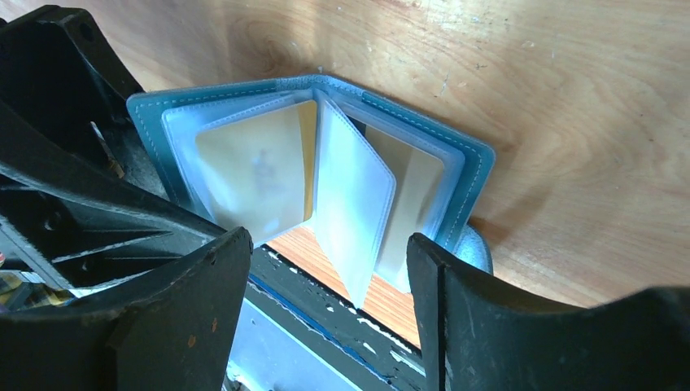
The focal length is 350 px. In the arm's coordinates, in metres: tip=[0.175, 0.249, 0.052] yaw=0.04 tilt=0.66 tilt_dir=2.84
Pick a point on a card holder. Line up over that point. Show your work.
Card holder: at (384, 177)
Going straight down, the gripper lands at: (348, 216)
Gap right in the image ≈ 0.018 m
Gap up in the image ≈ 0.032 m
Image right, in the arm's axes = (cos(yaw), sin(yaw)) = (cos(0.04), sin(0.04)) = (0.999, 0.040)
Image up, in the arm's axes = (-sin(yaw), cos(yaw)) = (-0.040, 0.999)
Move = gap right * image right + gap up * image up = 0.018 * (0.999, 0.040) + 0.032 * (-0.040, 0.999) = (0.017, 0.033) m
Goal = tip + move = (0.175, 0.249) + (0.017, 0.033) = (0.192, 0.282) m
Distance to move = sqrt(0.017^2 + 0.033^2) = 0.037 m
Lined up before the move (within 0.02 m)? 0.037 >= 0.02, so no
